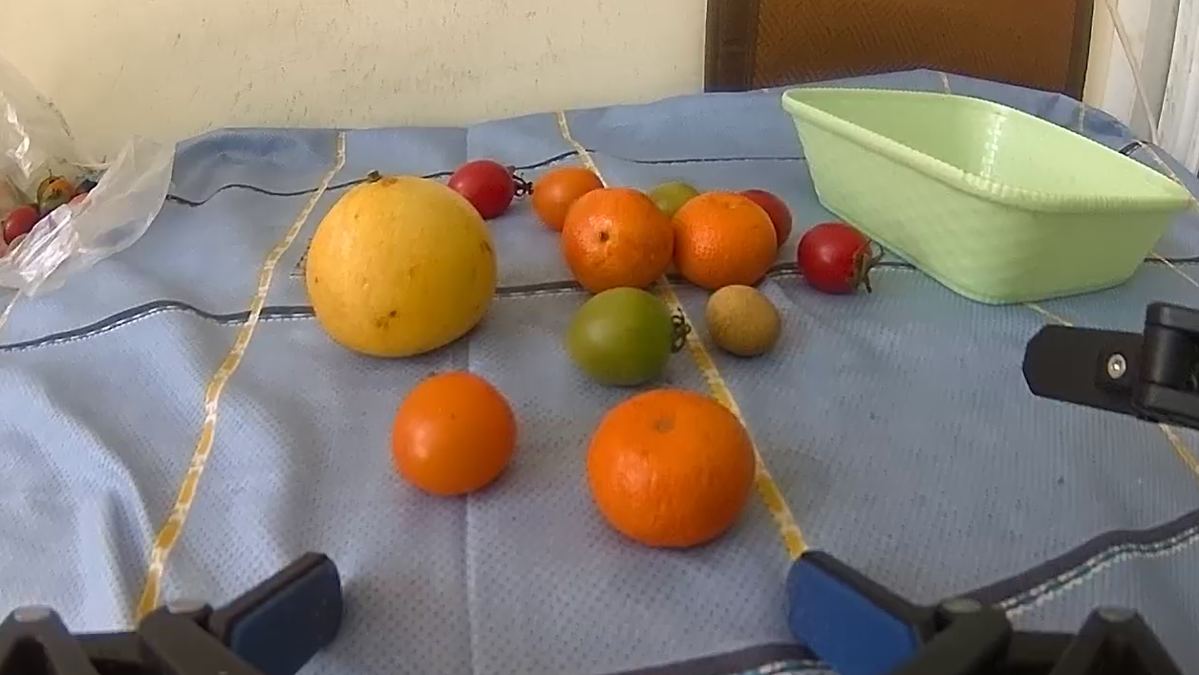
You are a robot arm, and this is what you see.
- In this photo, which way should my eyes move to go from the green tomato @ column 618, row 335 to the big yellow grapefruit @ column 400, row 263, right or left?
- left
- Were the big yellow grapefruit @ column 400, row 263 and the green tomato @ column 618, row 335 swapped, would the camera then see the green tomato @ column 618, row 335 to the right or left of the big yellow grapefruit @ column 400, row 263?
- left
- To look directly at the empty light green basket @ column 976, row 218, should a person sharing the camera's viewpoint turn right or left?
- right
